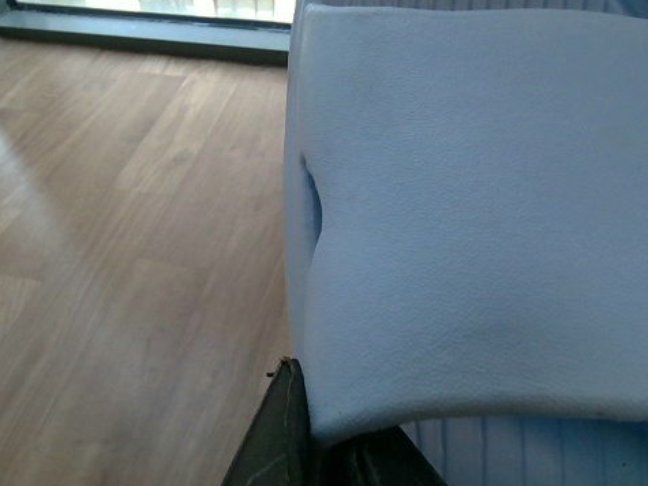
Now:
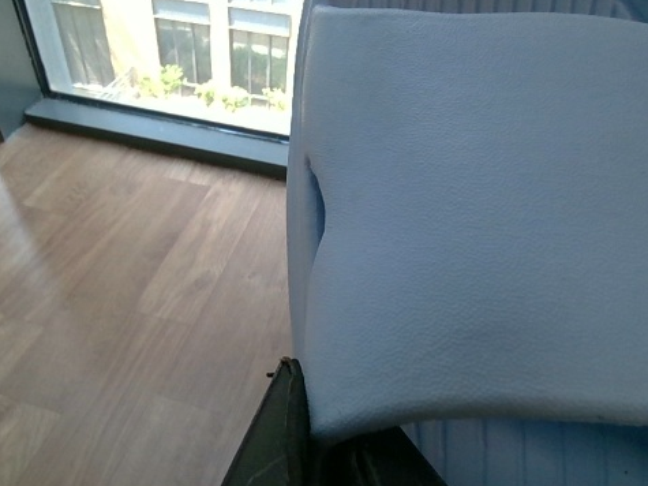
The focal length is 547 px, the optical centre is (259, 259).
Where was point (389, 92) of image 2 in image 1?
moved
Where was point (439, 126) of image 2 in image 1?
moved
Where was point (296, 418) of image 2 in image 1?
on the gripper
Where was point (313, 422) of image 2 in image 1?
on the gripper
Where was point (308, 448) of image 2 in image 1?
on the gripper
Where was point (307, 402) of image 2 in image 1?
on the gripper
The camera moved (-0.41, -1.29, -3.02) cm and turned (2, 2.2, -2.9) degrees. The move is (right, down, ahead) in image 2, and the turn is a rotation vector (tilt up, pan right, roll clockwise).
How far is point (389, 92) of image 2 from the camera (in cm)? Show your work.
Match in image 1: it moved, so can't triangulate
Depth ≈ 9.7 cm
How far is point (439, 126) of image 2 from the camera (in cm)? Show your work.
Match in image 1: it moved, so can't triangulate
Depth ≈ 9.1 cm
